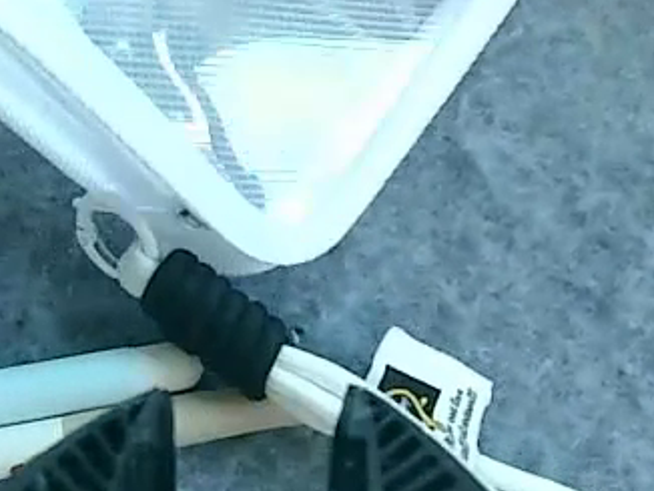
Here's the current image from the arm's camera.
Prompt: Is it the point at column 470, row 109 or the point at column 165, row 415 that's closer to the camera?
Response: the point at column 165, row 415

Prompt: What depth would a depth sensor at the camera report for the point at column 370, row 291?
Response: roughly 20.6 cm

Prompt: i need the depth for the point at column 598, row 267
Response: roughly 21.6 cm

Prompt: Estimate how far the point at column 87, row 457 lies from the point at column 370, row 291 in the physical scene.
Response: roughly 10.6 cm

